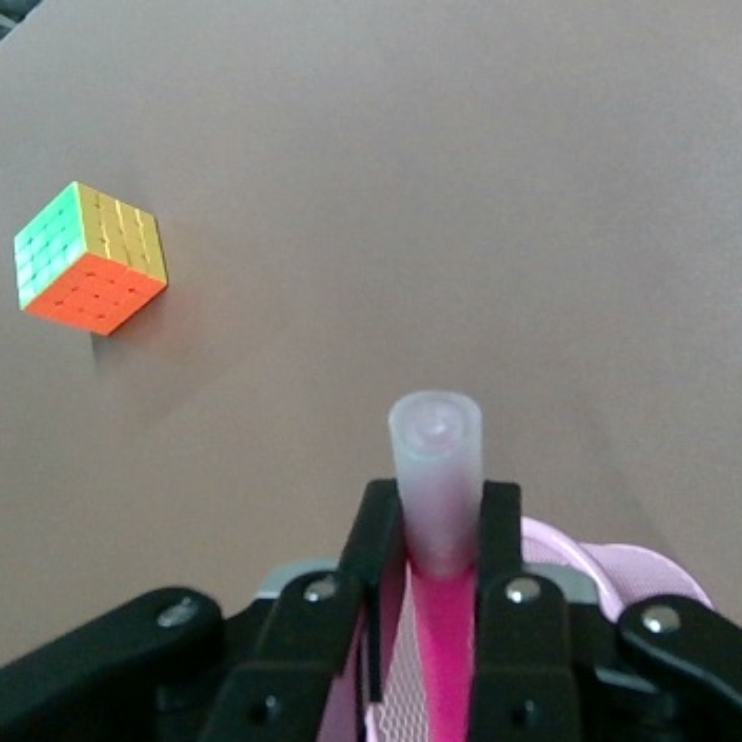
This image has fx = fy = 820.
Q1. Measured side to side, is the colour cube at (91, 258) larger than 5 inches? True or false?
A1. false

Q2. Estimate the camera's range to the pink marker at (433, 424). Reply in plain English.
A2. Relative to the camera, the pink marker at (433, 424) sits at a depth of 5.8 inches.

